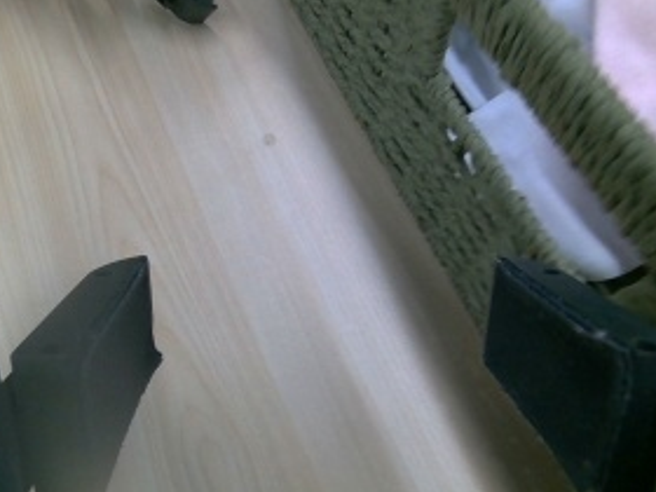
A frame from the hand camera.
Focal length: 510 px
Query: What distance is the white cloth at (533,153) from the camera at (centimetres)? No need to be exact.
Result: Maybe 20 cm.
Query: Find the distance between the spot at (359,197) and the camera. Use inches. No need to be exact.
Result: Somewhere near 9 in.
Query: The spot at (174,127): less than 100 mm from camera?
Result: no
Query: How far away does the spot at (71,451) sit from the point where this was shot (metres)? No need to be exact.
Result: Close to 0.07 m.
